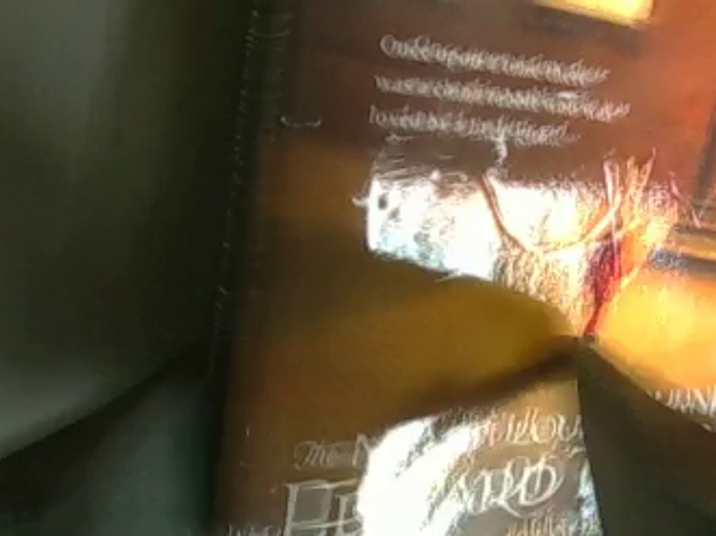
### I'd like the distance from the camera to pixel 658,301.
Looks like 0.146 metres.

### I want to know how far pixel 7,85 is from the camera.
That's 0.111 metres.

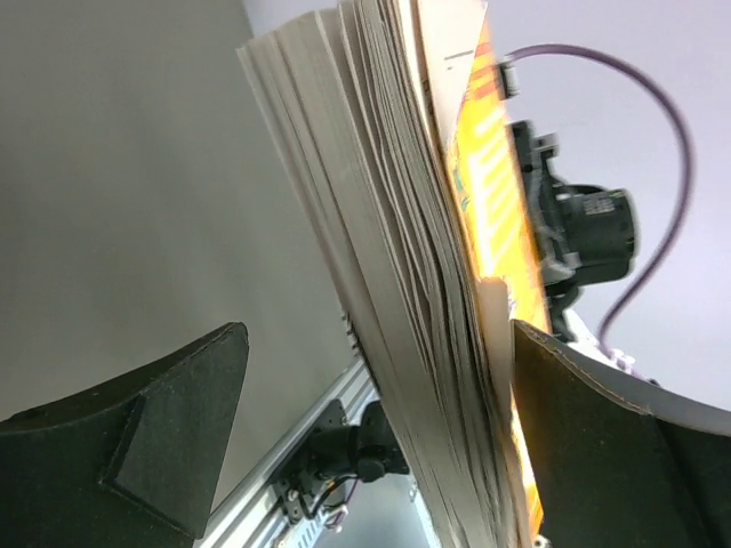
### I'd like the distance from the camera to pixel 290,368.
Looks like 0.616 metres.

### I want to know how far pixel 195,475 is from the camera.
That's 0.109 metres.

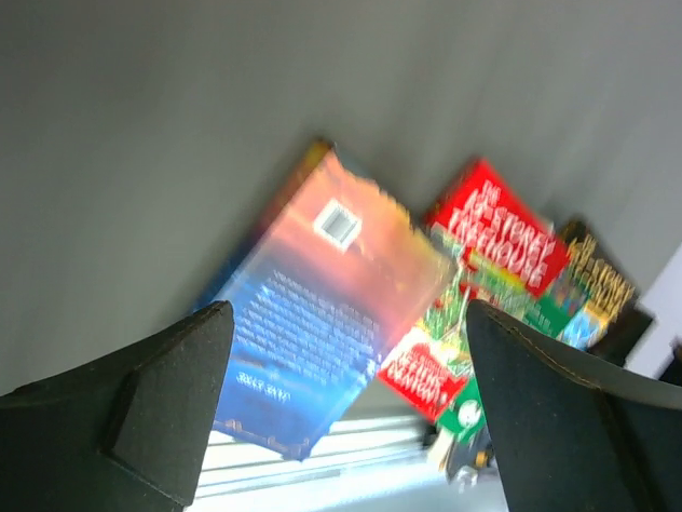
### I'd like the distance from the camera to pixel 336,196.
Looks like 0.271 metres.

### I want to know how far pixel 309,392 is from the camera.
That's 0.324 metres.

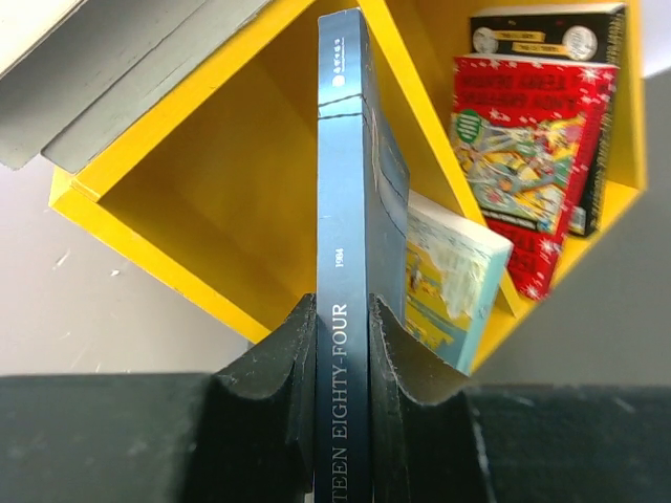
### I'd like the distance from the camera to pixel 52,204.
Looks like 0.162 metres.

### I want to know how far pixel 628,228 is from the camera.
That's 0.389 metres.

